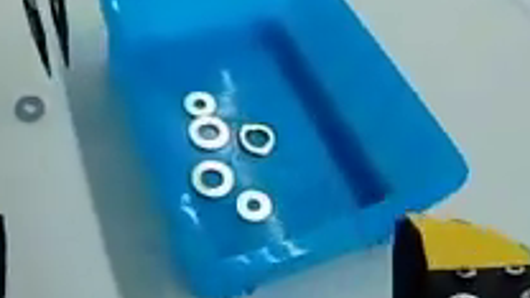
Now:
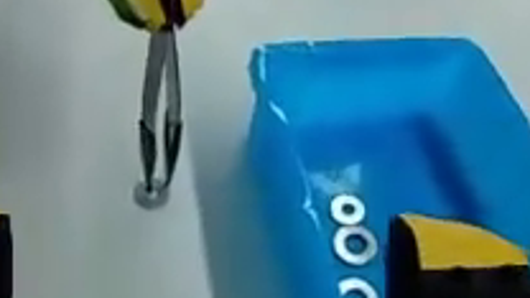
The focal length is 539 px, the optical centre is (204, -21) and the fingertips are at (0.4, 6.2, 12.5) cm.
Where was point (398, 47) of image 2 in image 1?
out of view
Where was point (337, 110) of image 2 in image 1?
[185, 22]
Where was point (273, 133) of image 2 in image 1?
[126, 44]
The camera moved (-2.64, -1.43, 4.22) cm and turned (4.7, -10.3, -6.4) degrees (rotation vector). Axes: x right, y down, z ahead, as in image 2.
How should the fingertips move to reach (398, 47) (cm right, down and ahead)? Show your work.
In image 1: out of view, so can't triangulate
Depth by eye: about 24.6 cm
Right of the camera: about 9.3 cm
Down from the camera: about 3.2 cm
Offset = (right, down, depth) - fingertips = (9.3, 3.2, 24.6) - (0.4, 6.2, 12.5) = (8.9, -3.0, 12.1) cm
Is that point where the fingertips would close? no
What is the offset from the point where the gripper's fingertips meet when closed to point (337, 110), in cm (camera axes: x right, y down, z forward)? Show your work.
In image 1: (185, 22)
Lens distortion: too large to triangulate
Depth by eye: about 25.8 cm
Right of the camera: about 6.6 cm
Down from the camera: about 6.5 cm
Offset = (right, down, depth) - fingertips = (6.6, 6.5, 25.8) - (0.4, 6.2, 12.5) = (6.2, 0.3, 13.3) cm
Is that point where the fingertips would close? no
